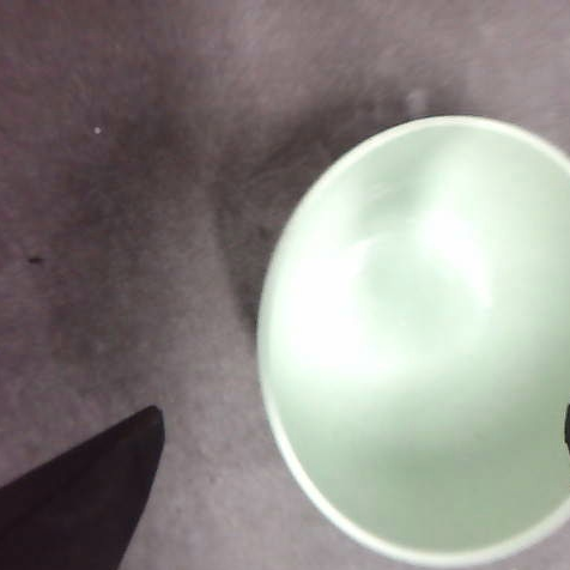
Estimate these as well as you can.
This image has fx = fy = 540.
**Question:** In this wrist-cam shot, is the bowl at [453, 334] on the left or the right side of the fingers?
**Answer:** right

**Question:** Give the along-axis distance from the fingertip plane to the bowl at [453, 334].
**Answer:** around 0.10m

